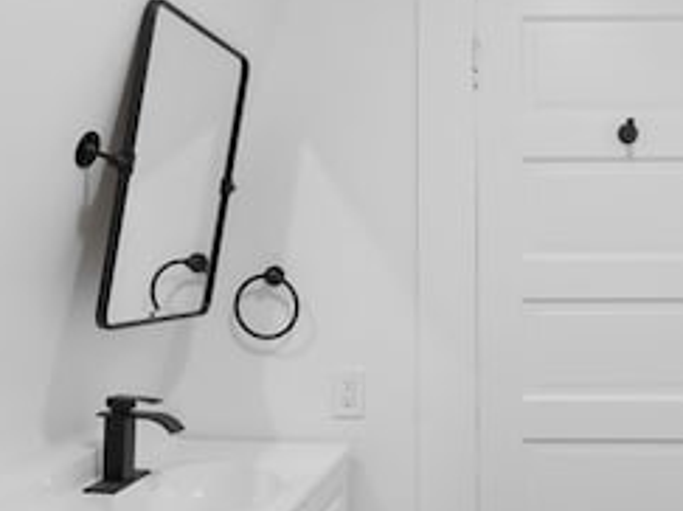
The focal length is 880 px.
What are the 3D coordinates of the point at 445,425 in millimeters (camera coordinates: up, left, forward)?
(-436, -272, 2235)

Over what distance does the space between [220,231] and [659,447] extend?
1209 millimetres

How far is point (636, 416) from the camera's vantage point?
214cm

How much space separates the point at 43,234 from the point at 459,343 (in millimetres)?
1018

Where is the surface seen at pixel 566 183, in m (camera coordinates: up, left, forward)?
(0.18, -0.58, 2.19)

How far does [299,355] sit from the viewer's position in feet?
7.63

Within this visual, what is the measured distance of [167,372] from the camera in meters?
2.31

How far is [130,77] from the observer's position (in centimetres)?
175

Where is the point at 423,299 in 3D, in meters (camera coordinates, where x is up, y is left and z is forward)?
(-0.11, -0.22, 2.25)

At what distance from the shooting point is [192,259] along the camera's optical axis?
82.9 inches

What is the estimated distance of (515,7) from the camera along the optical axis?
224 cm

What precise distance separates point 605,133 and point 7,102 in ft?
4.45

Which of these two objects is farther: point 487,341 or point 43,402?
point 487,341

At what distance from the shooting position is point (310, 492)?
6.13ft

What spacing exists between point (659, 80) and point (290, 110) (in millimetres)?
946

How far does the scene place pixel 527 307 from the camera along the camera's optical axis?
2.21 meters

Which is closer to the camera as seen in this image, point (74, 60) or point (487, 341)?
point (74, 60)

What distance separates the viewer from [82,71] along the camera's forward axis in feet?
5.28

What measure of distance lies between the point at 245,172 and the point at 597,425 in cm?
111

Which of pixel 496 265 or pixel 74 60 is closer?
pixel 74 60

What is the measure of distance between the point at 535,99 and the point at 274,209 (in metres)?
0.73
